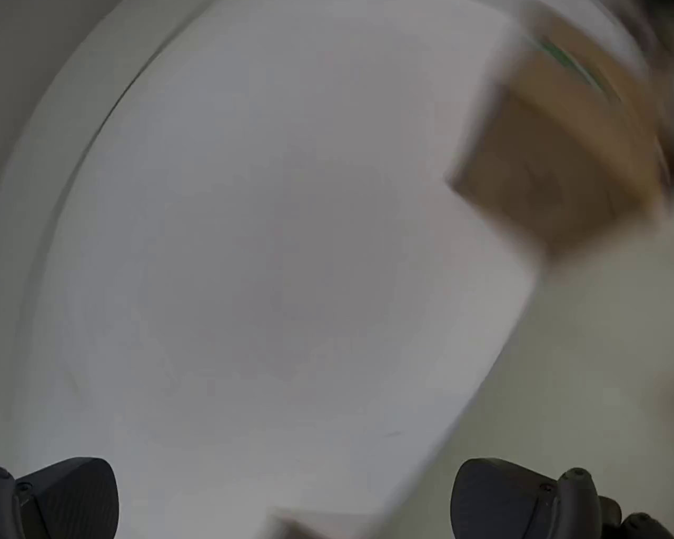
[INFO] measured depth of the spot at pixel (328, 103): 1.28 metres.
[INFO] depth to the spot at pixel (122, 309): 1.28 metres.
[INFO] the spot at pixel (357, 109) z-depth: 1.26 metres.
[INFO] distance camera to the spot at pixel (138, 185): 1.39 metres.
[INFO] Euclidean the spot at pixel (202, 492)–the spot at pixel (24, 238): 2.07 metres.
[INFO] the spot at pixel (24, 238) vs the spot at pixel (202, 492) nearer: The spot at pixel (202, 492).
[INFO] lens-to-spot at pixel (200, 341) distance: 1.19 metres.
